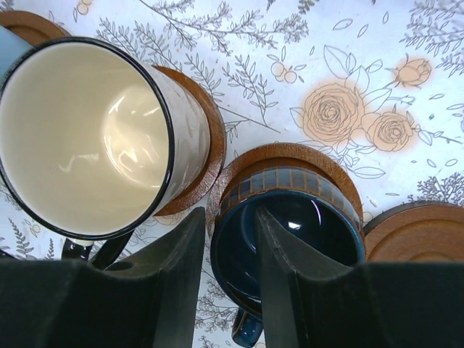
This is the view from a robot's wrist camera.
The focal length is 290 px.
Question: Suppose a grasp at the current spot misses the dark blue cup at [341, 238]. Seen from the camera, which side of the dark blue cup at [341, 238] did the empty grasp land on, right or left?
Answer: left

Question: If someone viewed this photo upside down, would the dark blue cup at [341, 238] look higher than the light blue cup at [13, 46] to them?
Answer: yes

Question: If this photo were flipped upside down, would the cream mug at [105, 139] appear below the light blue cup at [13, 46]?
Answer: no

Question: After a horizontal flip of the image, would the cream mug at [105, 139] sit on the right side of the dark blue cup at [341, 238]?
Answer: yes

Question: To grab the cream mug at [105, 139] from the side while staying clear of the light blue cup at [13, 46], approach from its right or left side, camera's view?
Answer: right

